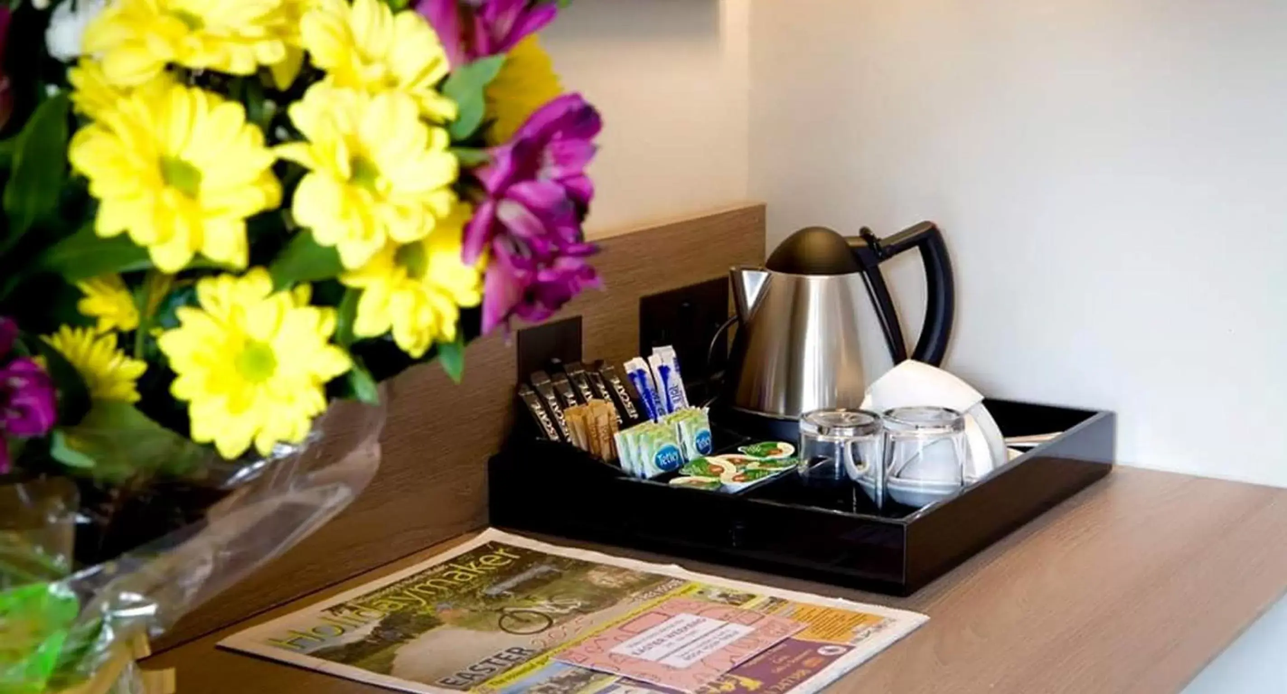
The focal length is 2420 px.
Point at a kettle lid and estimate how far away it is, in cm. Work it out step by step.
Location: (814, 254)
Edge pixels: (768, 256), (852, 254)
Size in the image = √((852 - 768)² + (256 - 254)²) = 84 px
Actual size ≈ 8.0 cm
Distance from the camera = focal length × actual size / size in the image = 2420 × 8.0 / 84 = 230.5 cm
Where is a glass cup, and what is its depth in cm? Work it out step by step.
Location: (923, 453)
Edge pixels: (918, 506), (928, 407)
Size in the image = √((928 - 918)² + (506 - 407)²) = 100 px
Actual size ≈ 8.7 cm
Distance from the camera = focal length × actual size / size in the image = 2420 × 8.7 / 100 = 210.5 cm
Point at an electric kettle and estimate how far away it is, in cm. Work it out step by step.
Location: (825, 320)
Edge pixels: (722, 397), (941, 242)
Size in the image = √((941 - 722)² + (397 - 242)²) = 268 px
Actual size ≈ 25.6 cm
Distance from the camera = focal length × actual size / size in the image = 2420 × 25.6 / 268 = 231.2 cm
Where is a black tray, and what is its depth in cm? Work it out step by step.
Location: (802, 513)
Edge pixels: (493, 518), (1111, 466)
Size in the image = √((1111 - 493)² + (518 - 466)²) = 620 px
Actual size ≈ 54.3 cm
Distance from the camera = focal length × actual size / size in the image = 2420 × 54.3 / 620 = 211.9 cm
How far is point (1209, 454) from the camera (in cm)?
232.6
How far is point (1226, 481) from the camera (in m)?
2.316
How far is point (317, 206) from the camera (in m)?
1.333
